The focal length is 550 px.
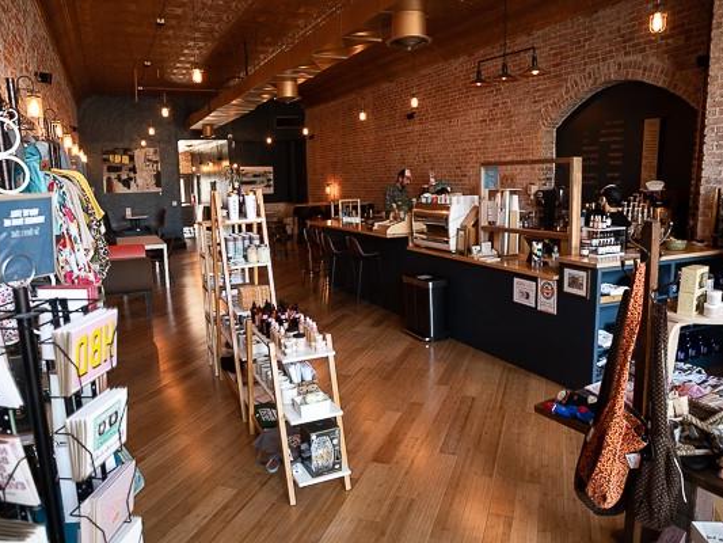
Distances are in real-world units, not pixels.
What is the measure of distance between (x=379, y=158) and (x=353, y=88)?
192 cm

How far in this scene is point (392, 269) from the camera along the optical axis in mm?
7010

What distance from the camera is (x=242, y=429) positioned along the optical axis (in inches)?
151

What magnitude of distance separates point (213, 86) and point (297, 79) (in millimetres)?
5638

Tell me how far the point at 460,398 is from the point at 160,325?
4.07 m

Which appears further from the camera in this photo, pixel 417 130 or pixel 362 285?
pixel 417 130

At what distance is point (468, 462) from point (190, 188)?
1700cm

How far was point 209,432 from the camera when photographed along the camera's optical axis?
380 cm

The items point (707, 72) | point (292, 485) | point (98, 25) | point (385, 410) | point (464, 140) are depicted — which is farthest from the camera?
point (464, 140)

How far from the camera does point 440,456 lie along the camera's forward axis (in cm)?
340

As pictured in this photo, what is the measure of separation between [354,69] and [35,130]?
8107 mm

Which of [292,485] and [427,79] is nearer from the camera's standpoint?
[292,485]

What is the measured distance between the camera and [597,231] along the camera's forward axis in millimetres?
4289

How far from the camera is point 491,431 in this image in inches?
146

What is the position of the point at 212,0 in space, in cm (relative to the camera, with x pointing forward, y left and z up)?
(688, 188, 340)

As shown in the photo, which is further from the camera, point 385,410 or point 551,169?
point 551,169

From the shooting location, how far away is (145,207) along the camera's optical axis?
15.0 meters

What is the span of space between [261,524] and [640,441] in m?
1.84

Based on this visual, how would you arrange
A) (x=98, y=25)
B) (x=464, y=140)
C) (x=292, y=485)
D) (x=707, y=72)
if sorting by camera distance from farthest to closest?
(x=464, y=140) > (x=98, y=25) > (x=707, y=72) > (x=292, y=485)

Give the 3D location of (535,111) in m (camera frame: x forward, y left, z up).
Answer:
(7.88, -2.49, 2.29)

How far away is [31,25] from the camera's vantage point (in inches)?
235

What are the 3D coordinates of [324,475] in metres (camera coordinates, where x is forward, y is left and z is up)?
(3.06, 0.20, -1.14)

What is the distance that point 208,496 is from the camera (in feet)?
9.91
